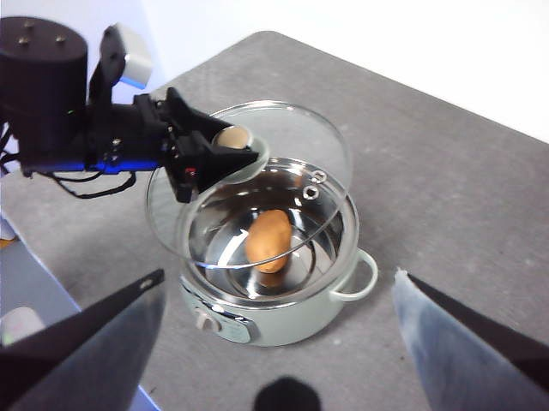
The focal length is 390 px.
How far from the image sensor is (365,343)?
20.75 inches

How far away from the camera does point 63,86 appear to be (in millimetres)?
301

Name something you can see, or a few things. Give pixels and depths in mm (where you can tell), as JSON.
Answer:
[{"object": "orange-brown potato", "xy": [270, 241], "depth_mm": 516}, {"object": "lid", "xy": [250, 183]}]

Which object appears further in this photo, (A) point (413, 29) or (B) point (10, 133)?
(A) point (413, 29)

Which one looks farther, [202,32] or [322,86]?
[202,32]

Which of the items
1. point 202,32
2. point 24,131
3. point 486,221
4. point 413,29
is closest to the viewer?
point 24,131

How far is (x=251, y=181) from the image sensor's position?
1.832ft

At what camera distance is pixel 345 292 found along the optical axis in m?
0.472

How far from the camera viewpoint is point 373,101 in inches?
33.48

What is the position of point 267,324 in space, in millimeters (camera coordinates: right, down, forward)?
(-16, 140, 450)

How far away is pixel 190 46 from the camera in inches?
47.15

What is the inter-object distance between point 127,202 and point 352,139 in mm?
447

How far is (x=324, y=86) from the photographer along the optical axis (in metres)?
0.899

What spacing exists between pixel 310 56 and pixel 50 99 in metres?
0.787

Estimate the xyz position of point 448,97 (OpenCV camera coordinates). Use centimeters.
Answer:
(35.9, -23.1, 83.6)

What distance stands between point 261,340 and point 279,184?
0.212 meters

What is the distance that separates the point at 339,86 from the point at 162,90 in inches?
16.38

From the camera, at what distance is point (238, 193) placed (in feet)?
1.860
